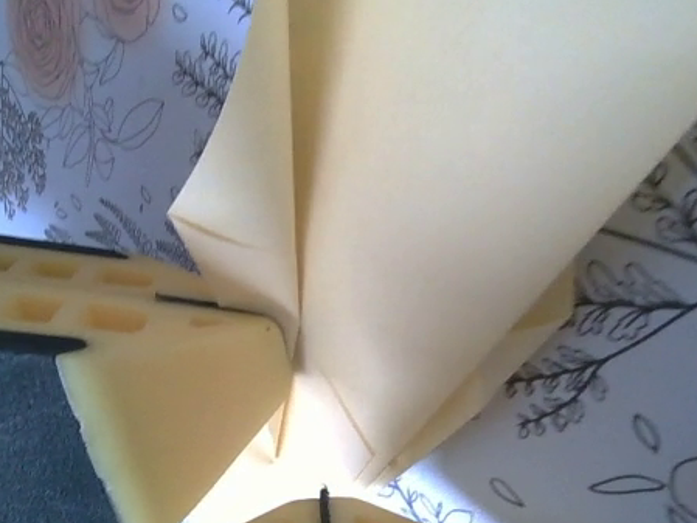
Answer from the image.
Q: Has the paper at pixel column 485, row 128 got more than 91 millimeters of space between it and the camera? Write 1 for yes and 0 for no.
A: 0
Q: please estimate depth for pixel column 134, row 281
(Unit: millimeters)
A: 113 millimeters
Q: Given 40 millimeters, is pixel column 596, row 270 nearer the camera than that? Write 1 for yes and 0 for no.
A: 0
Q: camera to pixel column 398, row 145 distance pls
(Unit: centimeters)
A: 7.1 centimeters
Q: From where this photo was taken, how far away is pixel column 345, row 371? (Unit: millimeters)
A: 85 millimeters
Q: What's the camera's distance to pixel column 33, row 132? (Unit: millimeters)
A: 170 millimeters
